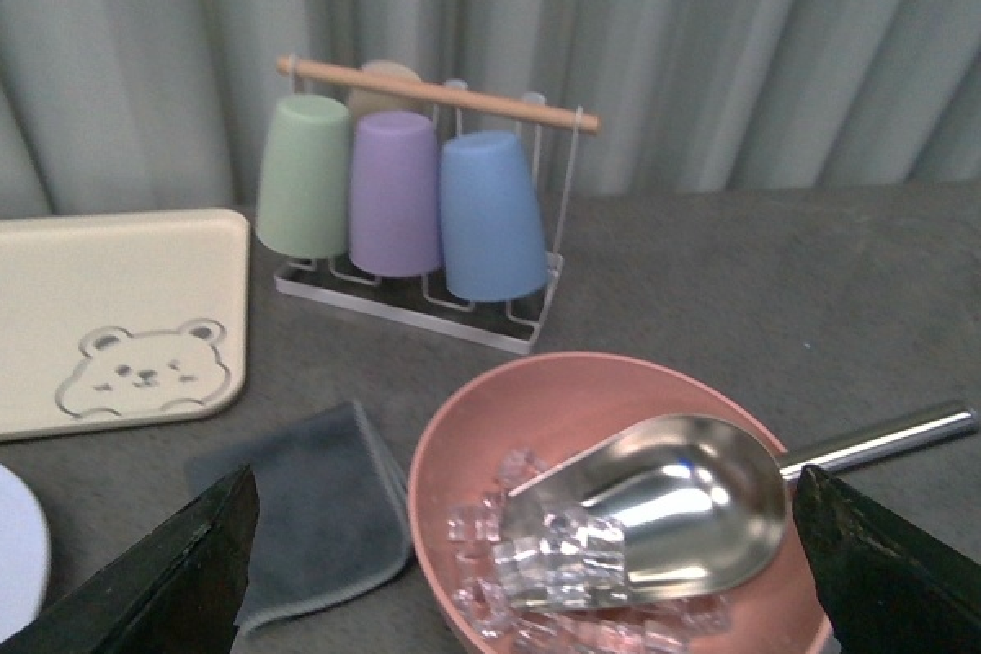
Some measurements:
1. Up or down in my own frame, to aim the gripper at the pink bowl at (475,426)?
Down.
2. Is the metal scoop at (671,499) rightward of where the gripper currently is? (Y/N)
Y.
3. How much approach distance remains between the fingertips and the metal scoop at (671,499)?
Approx. 174 millimeters.
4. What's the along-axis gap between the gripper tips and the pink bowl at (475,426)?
Approx. 220 millimeters.
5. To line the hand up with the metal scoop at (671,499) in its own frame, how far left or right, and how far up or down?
Right: 102 millimeters and down: 175 millimeters.
